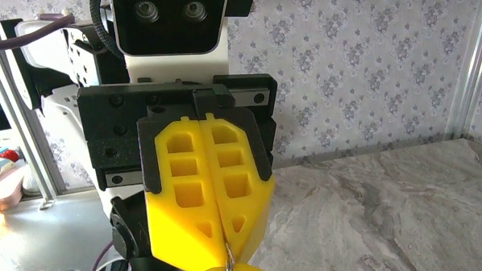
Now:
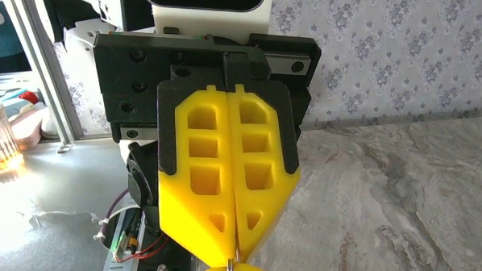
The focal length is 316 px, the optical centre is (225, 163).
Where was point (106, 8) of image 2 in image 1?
[85, 80]
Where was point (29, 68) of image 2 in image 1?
[9, 127]
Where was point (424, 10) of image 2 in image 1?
[377, 50]
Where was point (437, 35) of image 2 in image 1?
[392, 72]
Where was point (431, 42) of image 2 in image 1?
[388, 77]
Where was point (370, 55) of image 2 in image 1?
[335, 93]
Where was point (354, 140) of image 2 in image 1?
[330, 173]
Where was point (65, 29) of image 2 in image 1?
[43, 97]
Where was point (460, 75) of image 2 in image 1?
[419, 105]
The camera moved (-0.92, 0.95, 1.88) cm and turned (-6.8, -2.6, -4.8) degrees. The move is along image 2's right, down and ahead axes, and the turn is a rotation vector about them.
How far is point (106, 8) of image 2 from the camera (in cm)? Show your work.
Match in image 1: (85, 80)
Lens distortion: small
Without the rotation = (85, 80) rotated by (6.8, 2.6, 4.8) degrees = (106, 29)
Parallax in y = 29 - 8 = 21 px
Pixels from centre = 29 - 163 = -134 px
Depth = (focal length × move down - pixels from centre × move ahead) / parallax = (316 × 0.95 - (-134) × 1.88) / 21 = (300.2 - (-251.92)) / 21 = 552.12 / 21 = 26.3 cm
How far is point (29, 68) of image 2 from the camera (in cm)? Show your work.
Match in image 1: (9, 127)
Lens distortion: small
Without the rotation = (9, 127) rotated by (6.8, 2.6, 4.8) degrees = (30, 73)
Parallax in y = 73 - 68 = 5 px, too small to triangulate
Depth by eye ≈ 116.5 cm
